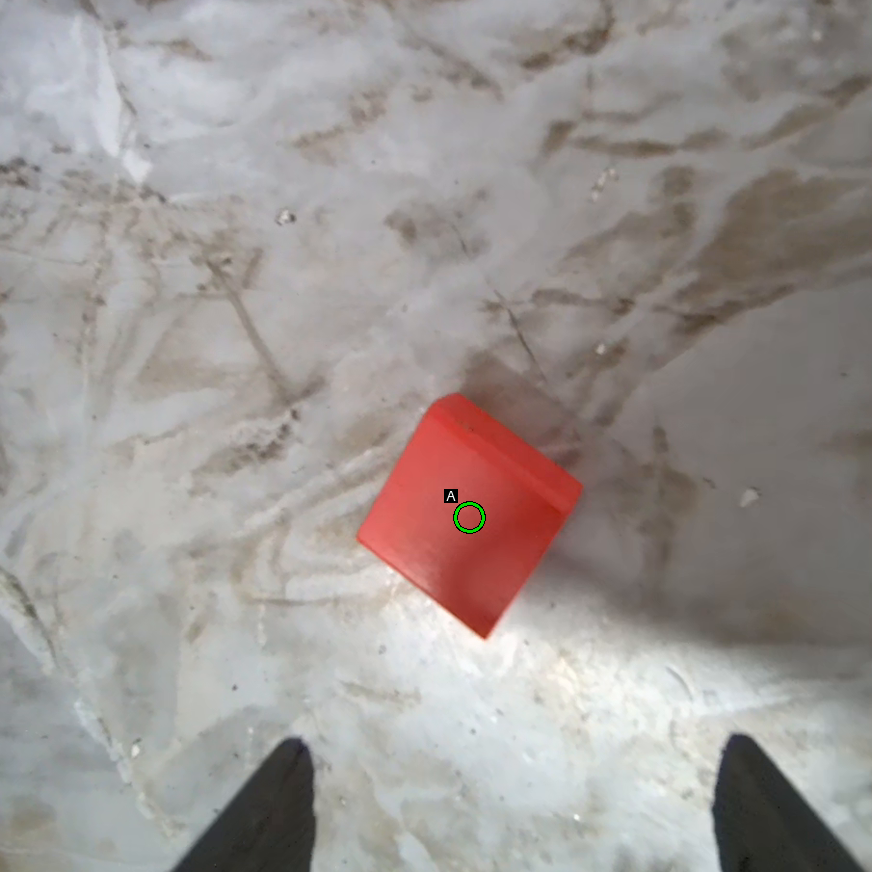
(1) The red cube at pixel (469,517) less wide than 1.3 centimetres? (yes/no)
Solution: no
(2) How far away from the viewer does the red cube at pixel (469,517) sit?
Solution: 11 centimetres
